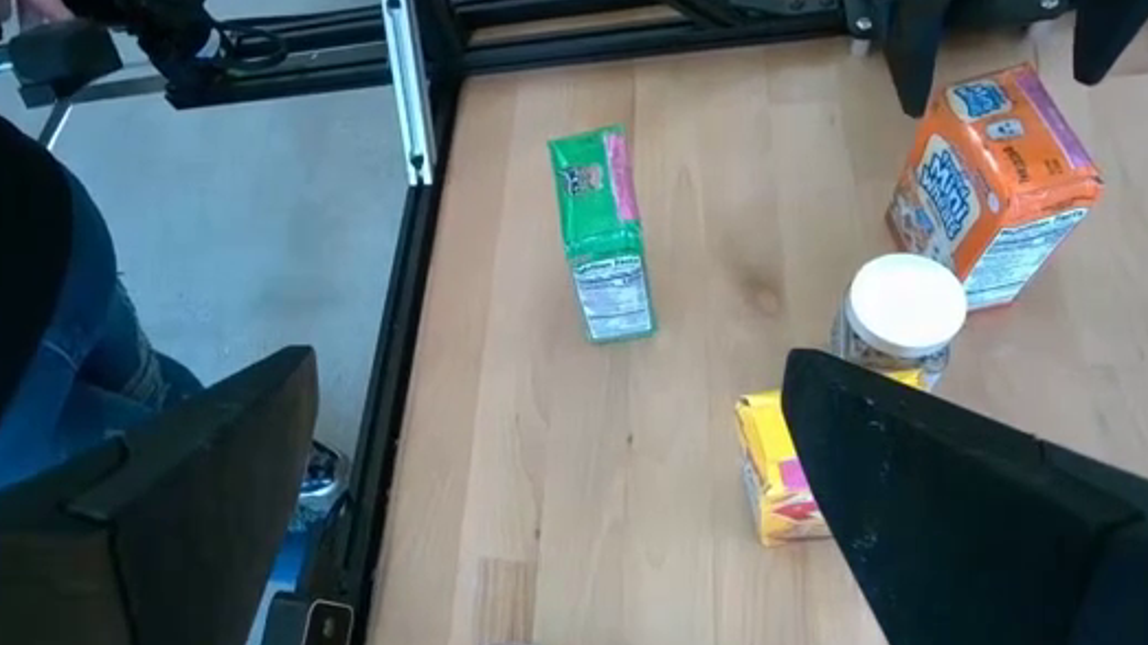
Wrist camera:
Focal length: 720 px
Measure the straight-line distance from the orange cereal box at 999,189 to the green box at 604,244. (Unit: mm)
171 millimetres

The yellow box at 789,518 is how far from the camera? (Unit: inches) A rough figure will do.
13 inches

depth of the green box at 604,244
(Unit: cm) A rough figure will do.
35 centimetres

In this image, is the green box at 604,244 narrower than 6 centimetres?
yes

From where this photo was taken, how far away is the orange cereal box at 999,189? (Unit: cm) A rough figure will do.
30 centimetres

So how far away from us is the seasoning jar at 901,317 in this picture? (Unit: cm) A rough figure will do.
30 centimetres

